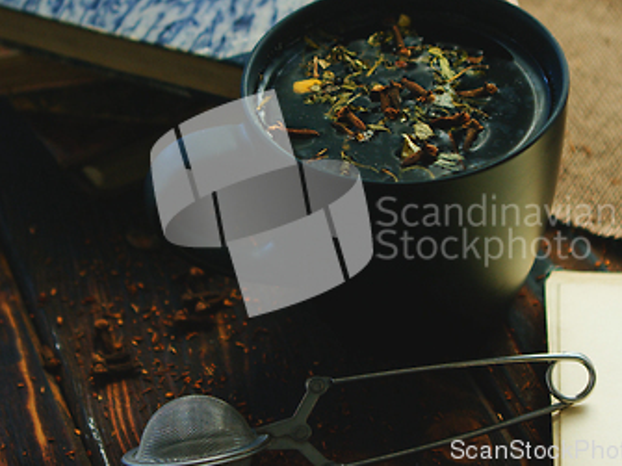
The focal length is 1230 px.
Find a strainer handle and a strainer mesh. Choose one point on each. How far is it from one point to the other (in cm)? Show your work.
Strainer handle: at (494, 426), depth ≈ 37.1 cm
Strainer mesh: at (194, 431), depth ≈ 36.0 cm
Gap across the image ≈ 8.9 cm
Depth gap = 37.1 - 36.0 = 1.1 cm
Total distance = √(gap across the image² + depth gap²) = √(8.9² + 1.1²) = 9.0 cm
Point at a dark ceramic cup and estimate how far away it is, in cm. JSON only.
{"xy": [472, 199], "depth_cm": 33.3}
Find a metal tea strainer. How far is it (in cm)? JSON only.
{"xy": [242, 442], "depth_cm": 36.0}
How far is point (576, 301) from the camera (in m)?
0.40
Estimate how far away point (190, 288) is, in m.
0.42
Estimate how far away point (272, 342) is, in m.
0.41
